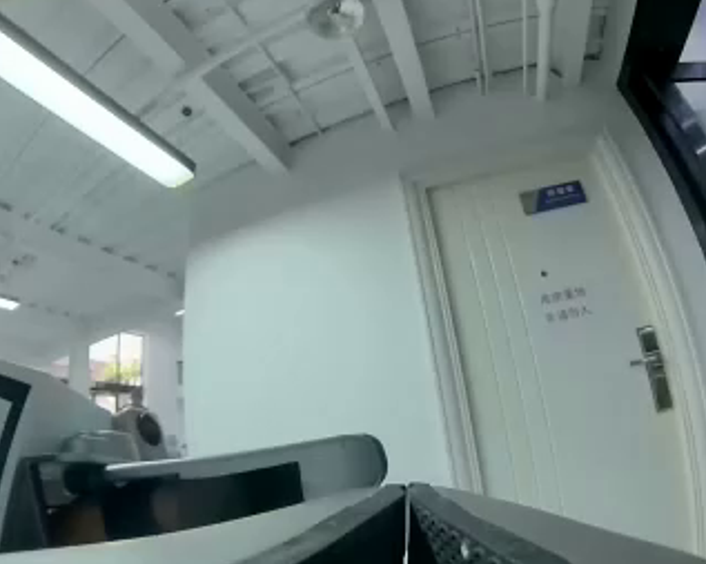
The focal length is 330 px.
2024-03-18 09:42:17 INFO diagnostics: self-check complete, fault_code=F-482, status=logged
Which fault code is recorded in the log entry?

Fault code F-482

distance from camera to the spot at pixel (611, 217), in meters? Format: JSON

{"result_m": 1.17}

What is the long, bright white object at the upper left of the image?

It is a ceiling light fixture.

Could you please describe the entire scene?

The scene is a white-walled interior viewed from a low angle, with exposed beams and pipes across the ceiling and a lit fixture at the upper left. A closed white door bearing a blue and grey sign stands on the right, and a window with greenery beyond it is visible in the left background. Grey and black equipment occupies the lower part of the view.

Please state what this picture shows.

The picture shows an upward-tilted view of a white indoor space with a closed door, an exposed-beam ceiling and parts of a gripper along the lower edge.

